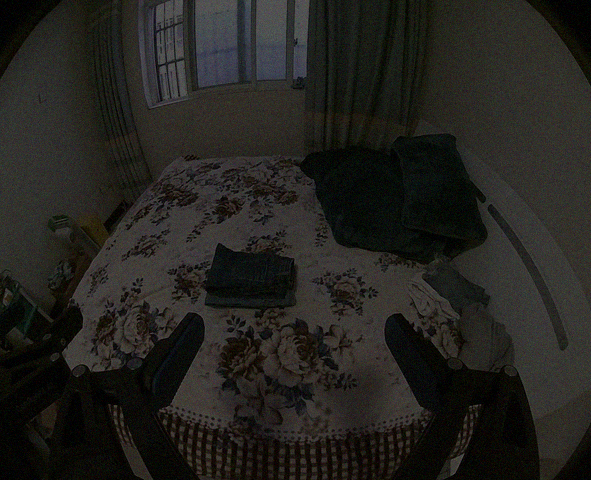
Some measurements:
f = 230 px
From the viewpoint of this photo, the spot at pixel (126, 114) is 1.069m away.
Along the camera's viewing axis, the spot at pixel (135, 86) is 0.992m out.
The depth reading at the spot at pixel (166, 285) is 0.633m.
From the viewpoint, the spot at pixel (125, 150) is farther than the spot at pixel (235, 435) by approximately 0.899m.
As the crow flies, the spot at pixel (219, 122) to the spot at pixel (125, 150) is 0.817m.
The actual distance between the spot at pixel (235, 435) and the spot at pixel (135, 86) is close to 1.982m.
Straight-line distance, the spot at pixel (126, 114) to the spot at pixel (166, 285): 1.423m.
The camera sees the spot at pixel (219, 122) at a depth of 1.272m.
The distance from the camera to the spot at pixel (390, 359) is 0.496m.
